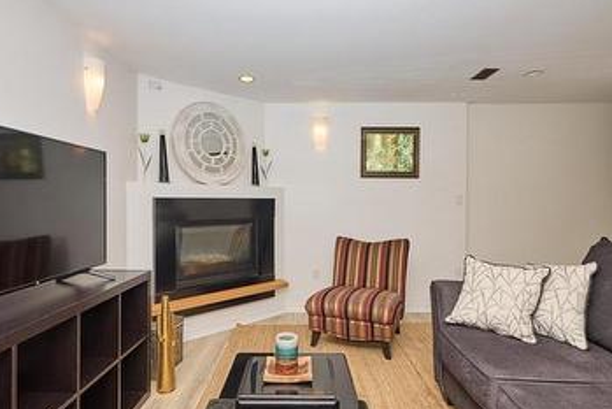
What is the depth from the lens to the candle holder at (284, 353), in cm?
179.7
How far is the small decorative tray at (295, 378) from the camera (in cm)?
177.2
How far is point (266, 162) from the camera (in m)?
4.262
